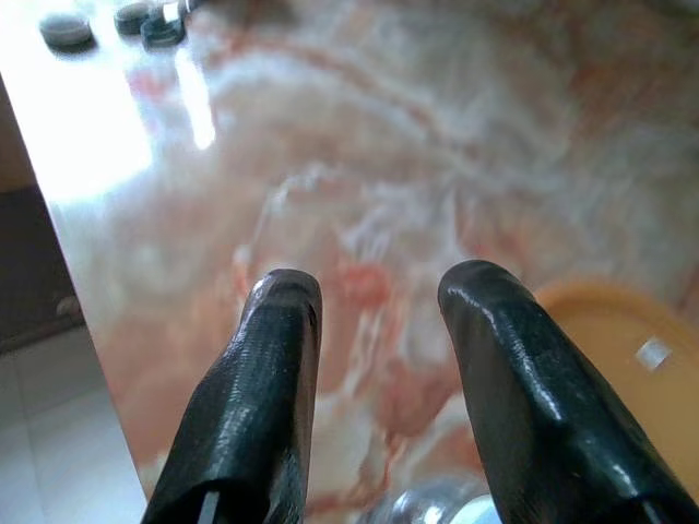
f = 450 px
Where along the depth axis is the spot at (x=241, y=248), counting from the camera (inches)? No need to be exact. Roughly 12 inches from the viewpoint.
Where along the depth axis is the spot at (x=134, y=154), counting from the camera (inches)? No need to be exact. Roughly 13 inches from the viewpoint.
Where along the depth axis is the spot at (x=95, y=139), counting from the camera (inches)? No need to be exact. Roughly 13 inches from the viewpoint.
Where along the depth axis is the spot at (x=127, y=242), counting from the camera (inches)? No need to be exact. Roughly 11 inches from the viewpoint.
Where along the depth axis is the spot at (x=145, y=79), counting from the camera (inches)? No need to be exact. Roughly 15 inches from the viewpoint.
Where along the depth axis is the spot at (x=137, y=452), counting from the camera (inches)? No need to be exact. Roughly 9 inches from the viewpoint.
